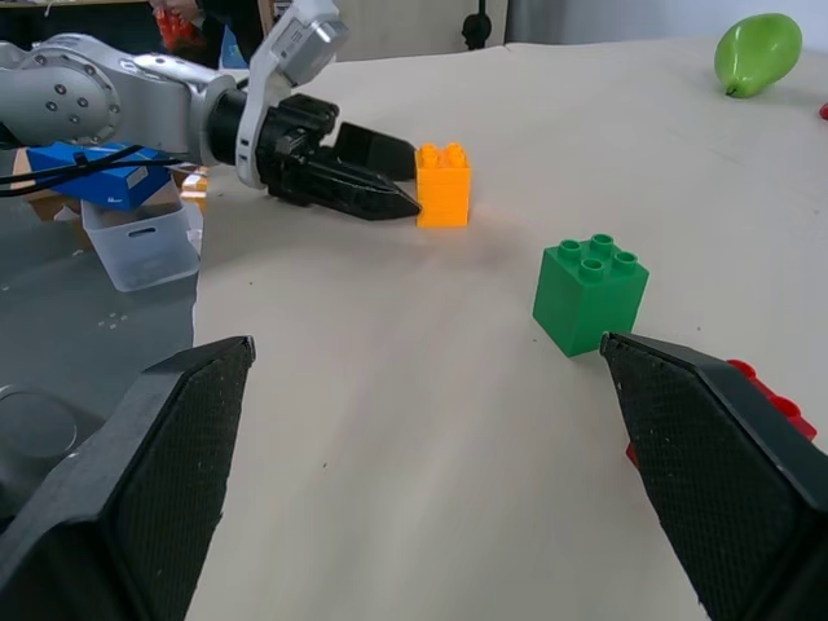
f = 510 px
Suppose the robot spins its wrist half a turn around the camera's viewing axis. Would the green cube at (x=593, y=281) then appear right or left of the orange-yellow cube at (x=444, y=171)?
Left.
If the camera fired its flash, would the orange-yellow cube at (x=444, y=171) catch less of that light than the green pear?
No.
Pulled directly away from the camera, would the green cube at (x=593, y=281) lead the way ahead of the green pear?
No.
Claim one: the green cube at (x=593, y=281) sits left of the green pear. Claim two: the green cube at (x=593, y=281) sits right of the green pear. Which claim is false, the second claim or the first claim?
The second claim.
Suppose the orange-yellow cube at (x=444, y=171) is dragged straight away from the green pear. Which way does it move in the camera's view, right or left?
Left.
